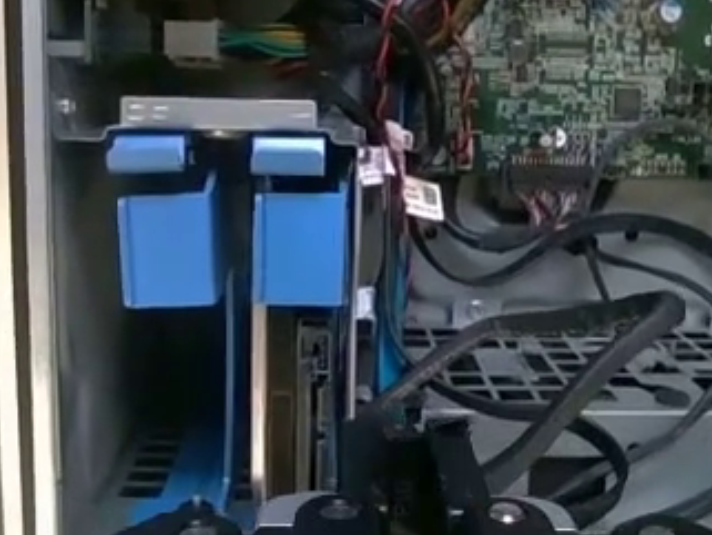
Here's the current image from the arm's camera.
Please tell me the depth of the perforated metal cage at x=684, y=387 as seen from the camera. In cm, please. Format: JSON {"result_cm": 29.8}
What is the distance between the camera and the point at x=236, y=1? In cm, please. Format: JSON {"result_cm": 31.6}
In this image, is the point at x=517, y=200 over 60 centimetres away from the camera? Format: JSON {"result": false}
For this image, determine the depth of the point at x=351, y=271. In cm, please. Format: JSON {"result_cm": 20.9}
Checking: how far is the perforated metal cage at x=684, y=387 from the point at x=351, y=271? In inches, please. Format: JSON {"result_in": 5.8}
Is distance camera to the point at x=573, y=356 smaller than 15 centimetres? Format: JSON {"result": false}
